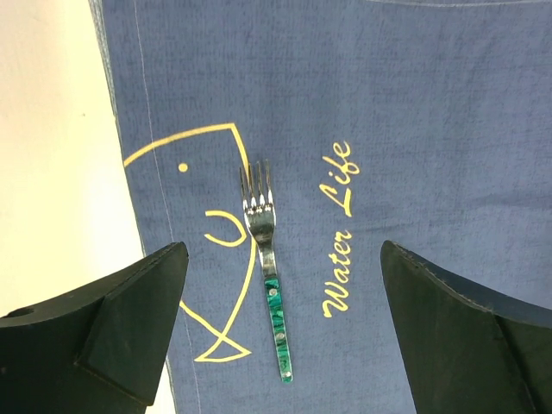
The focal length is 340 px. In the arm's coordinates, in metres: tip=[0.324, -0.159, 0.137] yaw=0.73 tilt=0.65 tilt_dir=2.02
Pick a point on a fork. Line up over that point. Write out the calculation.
Fork: pixel (260, 215)
Going straight down, the gripper lands at: (253, 195)
Error right in the picture ~ 0.005 m
Error up in the picture ~ -0.017 m
Picture right, in the arm's axes = (cos(yaw), sin(yaw)) = (cos(0.73), sin(0.73)) = (0.745, 0.667)
Picture up, in the arm's axes = (-sin(yaw), cos(yaw)) = (-0.667, 0.745)
Move = error right * picture right + error up * picture up = 0.005 * (0.745, 0.667) + (-0.017) * (-0.667, 0.745) = (0.015, -0.009) m
New position = tip + move = (0.324, -0.159) + (0.015, -0.009) = (0.339, -0.168) m
Length of the move = sqrt(0.015**2 + (-0.009)**2) = 0.017 m
Lined up to begin with (within 0.02 m)? 0.017 < 0.02, so yes
